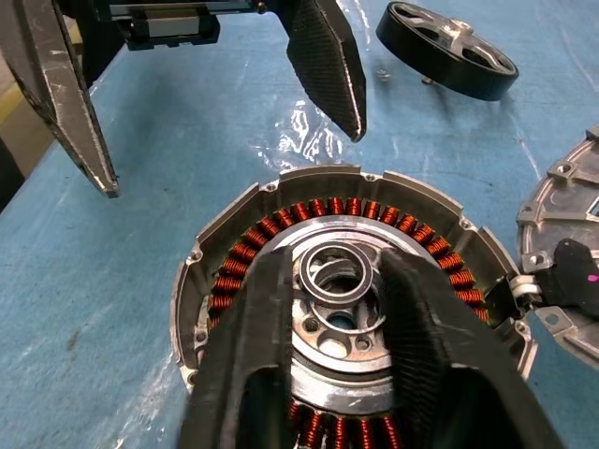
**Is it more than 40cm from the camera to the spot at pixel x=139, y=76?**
no

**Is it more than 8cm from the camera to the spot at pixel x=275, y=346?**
no

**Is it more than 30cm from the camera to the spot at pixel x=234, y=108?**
no

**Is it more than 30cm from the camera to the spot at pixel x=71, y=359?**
no

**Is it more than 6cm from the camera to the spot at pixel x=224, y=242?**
yes

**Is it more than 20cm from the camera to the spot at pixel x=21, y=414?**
no

